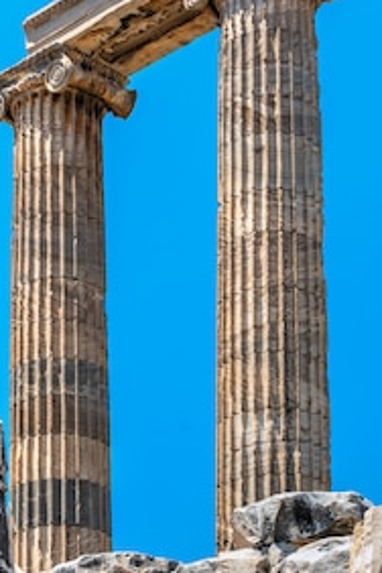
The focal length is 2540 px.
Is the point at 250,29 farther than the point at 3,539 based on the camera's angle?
Yes

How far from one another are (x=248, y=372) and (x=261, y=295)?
0.71 m

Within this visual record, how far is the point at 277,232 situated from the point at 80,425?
9.20ft

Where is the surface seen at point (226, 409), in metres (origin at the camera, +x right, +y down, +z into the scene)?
(0.30, 1.05, 21.75)

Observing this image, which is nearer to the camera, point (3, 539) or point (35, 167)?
point (3, 539)

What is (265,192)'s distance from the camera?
2227 cm

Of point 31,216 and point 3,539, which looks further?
point 31,216

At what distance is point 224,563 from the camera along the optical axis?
14.1 metres

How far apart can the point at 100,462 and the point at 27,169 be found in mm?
3188

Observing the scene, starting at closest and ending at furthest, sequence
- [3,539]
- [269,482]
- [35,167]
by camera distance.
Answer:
1. [3,539]
2. [269,482]
3. [35,167]

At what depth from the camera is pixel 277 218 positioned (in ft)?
72.8

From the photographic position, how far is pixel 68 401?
23506 mm

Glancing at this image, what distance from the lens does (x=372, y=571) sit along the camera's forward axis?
8.63 meters

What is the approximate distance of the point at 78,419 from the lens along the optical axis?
2345cm

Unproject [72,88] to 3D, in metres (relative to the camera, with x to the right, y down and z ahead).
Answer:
(-1.16, -1.93, 24.79)

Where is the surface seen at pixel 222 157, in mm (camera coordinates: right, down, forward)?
(282, -1155, 22758)

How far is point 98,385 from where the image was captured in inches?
941

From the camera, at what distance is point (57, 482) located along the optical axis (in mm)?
22956

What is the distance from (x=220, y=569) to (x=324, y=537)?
0.62m

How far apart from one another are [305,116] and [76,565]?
26.4 feet

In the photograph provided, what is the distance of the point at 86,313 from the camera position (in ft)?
79.0

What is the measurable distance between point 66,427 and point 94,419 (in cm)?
40

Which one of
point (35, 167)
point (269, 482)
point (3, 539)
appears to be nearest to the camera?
point (3, 539)
